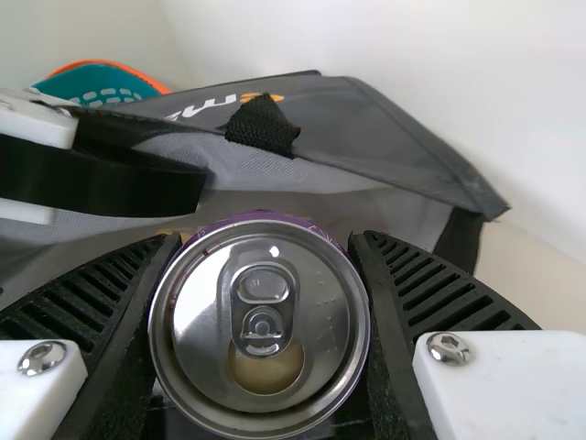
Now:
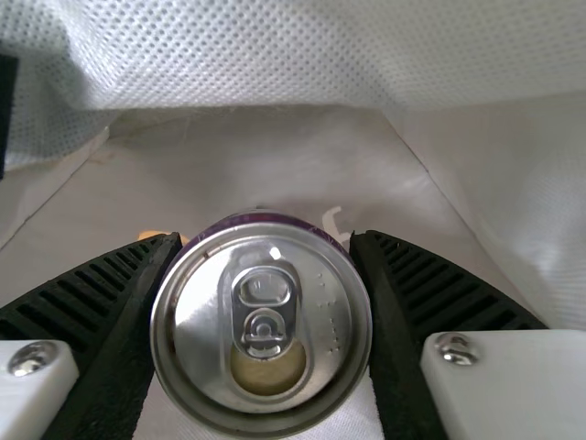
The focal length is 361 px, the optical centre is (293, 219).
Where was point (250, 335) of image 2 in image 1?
moved
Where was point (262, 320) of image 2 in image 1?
moved
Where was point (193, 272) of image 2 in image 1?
moved
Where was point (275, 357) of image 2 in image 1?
moved
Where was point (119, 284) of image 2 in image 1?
on the gripper
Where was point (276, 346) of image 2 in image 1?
moved
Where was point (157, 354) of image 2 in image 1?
on the gripper
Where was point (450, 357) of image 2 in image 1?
on the gripper
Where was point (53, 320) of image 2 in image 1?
on the gripper
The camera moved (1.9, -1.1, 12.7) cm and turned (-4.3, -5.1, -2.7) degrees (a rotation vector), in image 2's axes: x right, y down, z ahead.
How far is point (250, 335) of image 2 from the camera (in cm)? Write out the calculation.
In image 1: it moved, so can't triangulate
Estimated depth: about 8.6 cm
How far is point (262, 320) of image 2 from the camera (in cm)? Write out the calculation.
In image 1: it moved, so can't triangulate
Estimated depth: about 8.7 cm
